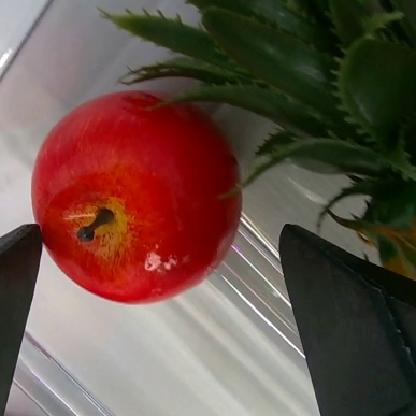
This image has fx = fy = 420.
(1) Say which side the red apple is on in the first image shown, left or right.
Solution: left
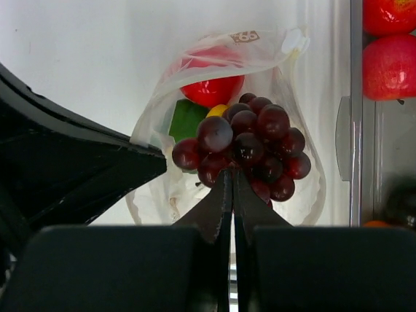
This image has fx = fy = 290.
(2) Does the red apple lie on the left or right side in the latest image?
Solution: right
